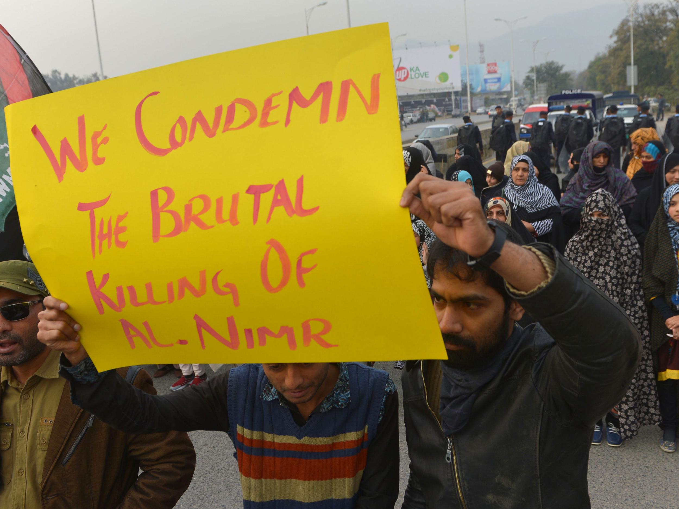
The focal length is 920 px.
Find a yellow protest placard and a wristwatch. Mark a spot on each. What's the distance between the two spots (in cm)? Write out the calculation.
Yellow protest placard: at (229, 207), depth ≈ 144.4 cm
Wristwatch: at (491, 250), depth ≈ 132.4 cm
Gap in the image plane ≈ 39.5 cm
Depth gap = 144.4 - 132.4 = 12.0 cm
Straight-line distance = √(gap in the image plane² + depth gap²) = √(39.5² + 12.0²) = 41.3 cm
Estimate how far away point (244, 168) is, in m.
1.439
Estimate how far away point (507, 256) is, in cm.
133.2
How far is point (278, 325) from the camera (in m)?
1.458
